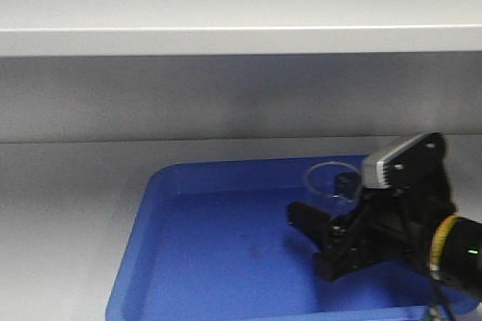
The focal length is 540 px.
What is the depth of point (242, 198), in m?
0.654
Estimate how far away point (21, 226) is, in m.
0.607
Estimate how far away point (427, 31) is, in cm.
36.6
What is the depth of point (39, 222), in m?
0.612
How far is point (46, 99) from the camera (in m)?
0.761
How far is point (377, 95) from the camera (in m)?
0.788
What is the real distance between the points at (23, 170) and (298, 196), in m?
0.371
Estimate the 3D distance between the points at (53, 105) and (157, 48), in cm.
49.2
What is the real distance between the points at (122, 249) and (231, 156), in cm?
21.3
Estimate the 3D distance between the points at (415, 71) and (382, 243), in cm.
37.6
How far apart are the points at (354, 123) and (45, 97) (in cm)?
44.5
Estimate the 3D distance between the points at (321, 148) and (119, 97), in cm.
30.0
